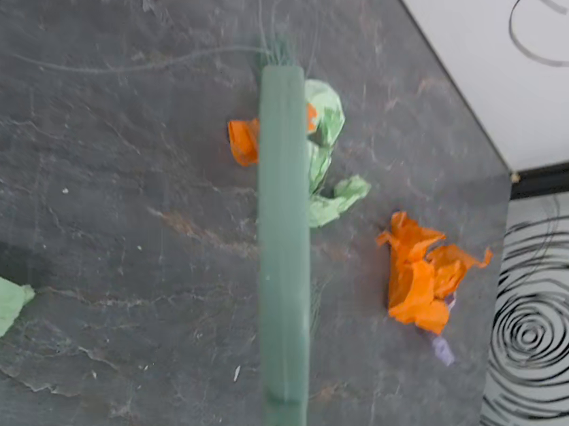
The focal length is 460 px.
spatial distance pixel (414,221) to pixel (425,274) (m)	0.052
sensor-to-pixel (539,66) distance (m)	0.537
pixel (414,221) z-depth (m)	0.422
pixel (247,352) camera depth (m)	0.294
farther from lens, pixel (405,236) or pixel (237,327)	pixel (405,236)
true distance pixel (405,236) to pixel (539,66) (m)	0.294
